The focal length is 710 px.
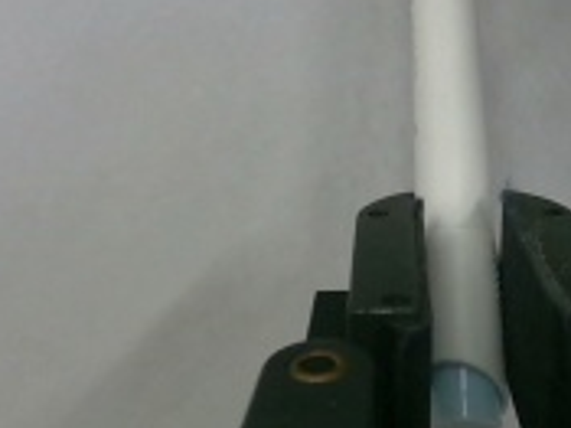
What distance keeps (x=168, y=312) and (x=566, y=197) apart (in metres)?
0.09

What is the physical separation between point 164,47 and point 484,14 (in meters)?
0.08

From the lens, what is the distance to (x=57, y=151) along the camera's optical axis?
158mm

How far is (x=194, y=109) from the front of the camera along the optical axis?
0.535 ft

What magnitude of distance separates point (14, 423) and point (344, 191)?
0.246 ft

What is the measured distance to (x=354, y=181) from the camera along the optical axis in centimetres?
15.4

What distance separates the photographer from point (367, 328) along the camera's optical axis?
0.240ft

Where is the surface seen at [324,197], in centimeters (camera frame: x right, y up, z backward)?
(0.9, 0.4, -15.3)

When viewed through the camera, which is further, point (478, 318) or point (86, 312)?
point (86, 312)

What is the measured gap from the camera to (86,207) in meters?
0.15

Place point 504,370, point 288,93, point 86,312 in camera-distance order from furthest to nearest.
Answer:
point 288,93, point 86,312, point 504,370

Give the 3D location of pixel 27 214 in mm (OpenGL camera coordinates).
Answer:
(-50, 0, -151)

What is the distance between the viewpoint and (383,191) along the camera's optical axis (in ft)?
0.50

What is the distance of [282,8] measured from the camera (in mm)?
177

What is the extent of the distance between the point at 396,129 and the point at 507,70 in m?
0.03

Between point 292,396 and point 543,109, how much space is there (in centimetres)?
12.2

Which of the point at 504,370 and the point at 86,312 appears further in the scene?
the point at 86,312

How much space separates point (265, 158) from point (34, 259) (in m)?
0.05

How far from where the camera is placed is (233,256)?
0.481 feet

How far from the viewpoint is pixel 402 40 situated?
0.17 m

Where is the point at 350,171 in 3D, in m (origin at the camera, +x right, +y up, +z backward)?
(0.015, 0.009, -0.155)

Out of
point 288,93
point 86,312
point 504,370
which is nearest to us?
point 504,370

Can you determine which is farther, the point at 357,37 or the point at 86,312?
the point at 357,37
